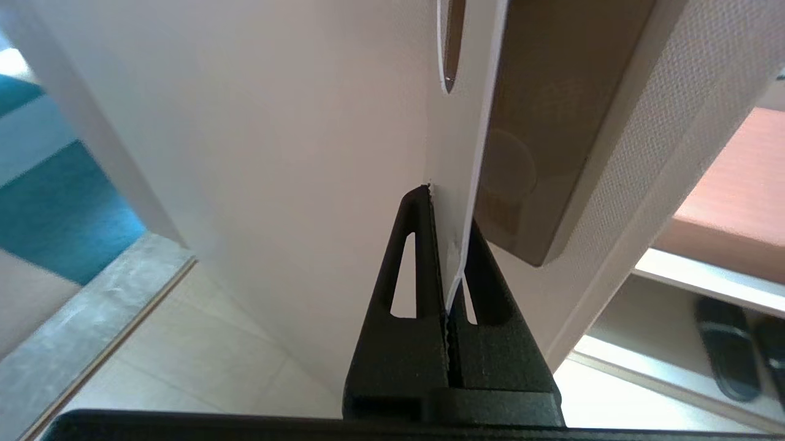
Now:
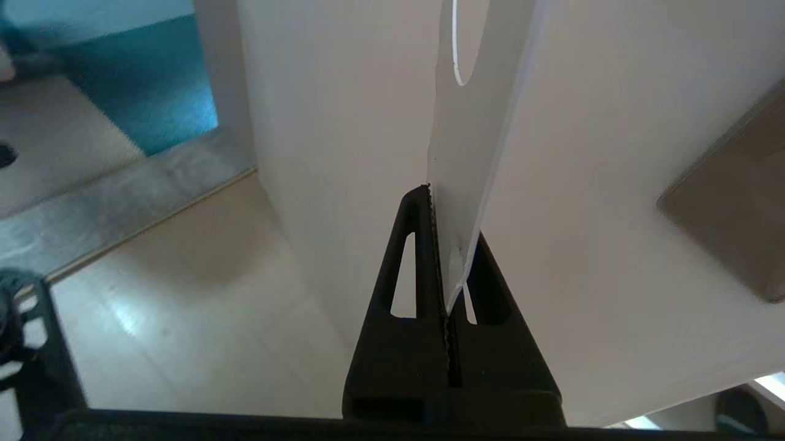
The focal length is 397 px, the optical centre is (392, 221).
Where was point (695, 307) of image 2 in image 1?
[516, 278]
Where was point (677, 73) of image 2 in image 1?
[396, 89]
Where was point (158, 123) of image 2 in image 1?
[85, 249]
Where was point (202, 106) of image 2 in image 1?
[124, 217]
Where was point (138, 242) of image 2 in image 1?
[98, 375]
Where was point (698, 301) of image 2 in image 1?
[515, 272]
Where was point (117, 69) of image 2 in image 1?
[27, 212]
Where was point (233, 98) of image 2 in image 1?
[145, 201]
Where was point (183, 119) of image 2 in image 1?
[110, 236]
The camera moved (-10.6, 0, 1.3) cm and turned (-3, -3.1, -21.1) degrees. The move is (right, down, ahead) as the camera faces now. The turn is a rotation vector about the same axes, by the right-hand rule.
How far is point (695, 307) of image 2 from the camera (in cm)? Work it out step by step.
In image 1: (516, 278)
Lens distortion: small
Corrected for the turn = (516, 278) rotated by (3, 3.1, 21.1) degrees = (513, 303)
Disparity in x = 513 - 695 = -182 px
Pixels from centre = 513 - 392 = 121 px
Depth = (focal length · move right - pixels from centre · move ahead) / disparity = (397 · (-10.6) - 121 · 1.3) / (-182) = (-4208.2 - 157.3) / (-182) = -4365.5 / (-182) = 24.0 cm
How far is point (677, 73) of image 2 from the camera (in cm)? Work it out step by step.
In image 1: (396, 89)
Lens distortion: small
Corrected for the turn = (396, 89) rotated by (3, 3.1, 21.1) degrees = (470, 80)
Disparity in x = 470 - 677 = -207 px
Pixels from centre = 470 - 392 = 78 px
Depth = (focal length · move right - pixels from centre · move ahead) / disparity = (397 · (-10.6) - 78 · 1.3) / (-207) = (-4208.2 - 101.4) / (-207) = -4309.6 / (-207) = 20.8 cm
